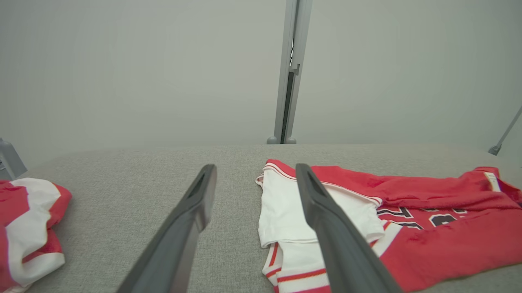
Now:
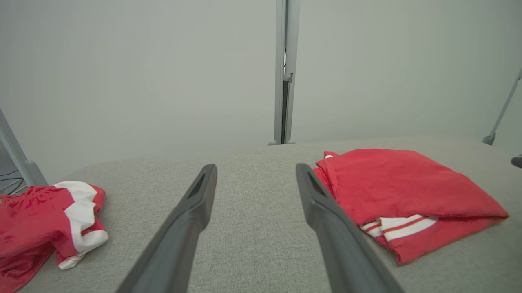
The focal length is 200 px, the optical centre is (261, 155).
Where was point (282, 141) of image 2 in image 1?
[282, 138]
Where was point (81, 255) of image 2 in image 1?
[26, 286]
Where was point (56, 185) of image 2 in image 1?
[13, 183]
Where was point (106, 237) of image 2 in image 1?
[61, 261]
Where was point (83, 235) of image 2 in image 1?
[26, 262]
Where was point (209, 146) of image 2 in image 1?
[202, 137]
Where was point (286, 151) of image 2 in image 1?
[289, 154]
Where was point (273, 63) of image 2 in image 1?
[279, 51]
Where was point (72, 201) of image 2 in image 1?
[26, 208]
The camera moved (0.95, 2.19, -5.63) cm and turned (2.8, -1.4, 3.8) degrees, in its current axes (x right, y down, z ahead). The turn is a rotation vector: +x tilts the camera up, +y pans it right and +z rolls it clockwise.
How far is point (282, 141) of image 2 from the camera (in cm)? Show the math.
In image 1: (282, 138)
Lens distortion: small
With the camera's turn undone = (282, 138) rotated by (-2.8, 1.4, -3.8) degrees = (286, 146)
Shift in y = 146 − 141 = 5 px, too small to triangulate
Estimated depth ≈ 86.7 cm
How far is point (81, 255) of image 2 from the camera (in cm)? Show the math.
In image 1: (26, 286)
Lens distortion: too large to triangulate
Estimated depth ≈ 20.9 cm
